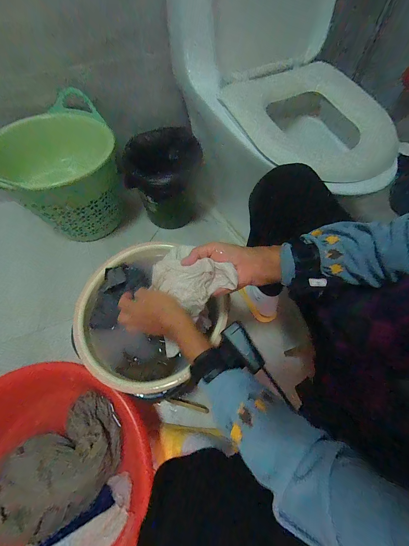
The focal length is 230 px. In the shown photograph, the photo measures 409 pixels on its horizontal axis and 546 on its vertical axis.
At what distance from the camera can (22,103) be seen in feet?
2.690

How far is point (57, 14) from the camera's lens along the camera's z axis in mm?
650

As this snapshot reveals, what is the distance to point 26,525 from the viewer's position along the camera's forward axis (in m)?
0.491

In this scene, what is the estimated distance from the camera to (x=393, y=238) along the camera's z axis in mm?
303

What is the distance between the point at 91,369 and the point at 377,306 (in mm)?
505

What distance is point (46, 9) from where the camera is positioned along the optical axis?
25.40 inches

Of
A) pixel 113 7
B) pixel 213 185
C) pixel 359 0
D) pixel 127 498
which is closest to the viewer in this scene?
pixel 359 0

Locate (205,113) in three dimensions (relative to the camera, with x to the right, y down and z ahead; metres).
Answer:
(0.001, -0.485, 0.705)

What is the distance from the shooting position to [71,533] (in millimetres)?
486

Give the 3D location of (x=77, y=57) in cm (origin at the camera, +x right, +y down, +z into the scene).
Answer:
(-40.8, -68.6, 73.5)

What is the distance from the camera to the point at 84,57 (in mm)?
733

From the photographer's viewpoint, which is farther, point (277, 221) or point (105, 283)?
point (105, 283)

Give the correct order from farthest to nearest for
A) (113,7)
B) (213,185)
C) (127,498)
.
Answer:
(213,185)
(113,7)
(127,498)

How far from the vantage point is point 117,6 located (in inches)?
24.08

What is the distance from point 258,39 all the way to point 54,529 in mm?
1234

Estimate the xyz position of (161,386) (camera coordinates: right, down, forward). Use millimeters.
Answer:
(-85, 224, 447)

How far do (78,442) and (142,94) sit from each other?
3.506 ft

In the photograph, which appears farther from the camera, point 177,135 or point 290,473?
point 177,135

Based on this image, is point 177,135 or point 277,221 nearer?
point 277,221

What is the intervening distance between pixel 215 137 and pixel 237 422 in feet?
2.706

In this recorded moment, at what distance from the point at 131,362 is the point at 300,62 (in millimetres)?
884

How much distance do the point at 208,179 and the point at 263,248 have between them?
63.8 cm

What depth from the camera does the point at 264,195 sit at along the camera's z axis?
43.8 cm
